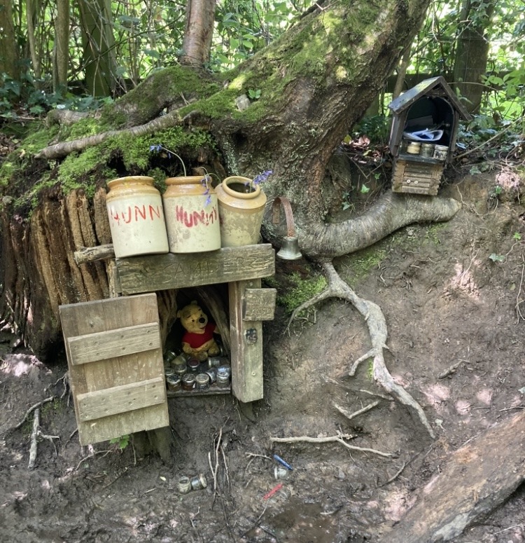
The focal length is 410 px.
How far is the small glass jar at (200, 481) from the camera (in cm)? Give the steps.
Endpoints: (199, 473), (199, 489)
Physical size ≈ 11.6 cm
Apparent size = 489 - 473 = 16 px
Depth = focal length × physical size / apparent size = 410 × 11.6 / 16 = 297.2 cm
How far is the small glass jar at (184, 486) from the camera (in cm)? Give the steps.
Endpoints: (184, 476), (184, 494)
Physical size ≈ 13.0 cm
Apparent size = 494 - 476 = 18 px
Depth = focal length × physical size / apparent size = 410 × 13.0 / 18 = 296.1 cm
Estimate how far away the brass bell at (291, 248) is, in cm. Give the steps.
Endpoints: (276, 254), (302, 254)
Physical size ≈ 17.5 cm
Apparent size = 302 - 276 = 26 px
Depth = focal length × physical size / apparent size = 410 × 17.5 / 26 = 276.0 cm
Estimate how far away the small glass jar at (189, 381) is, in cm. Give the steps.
Endpoints: (188, 372), (188, 390)
Physical size ≈ 14.2 cm
Apparent size = 390 - 372 = 18 px
Depth = focal length × physical size / apparent size = 410 × 14.2 / 18 = 323.4 cm
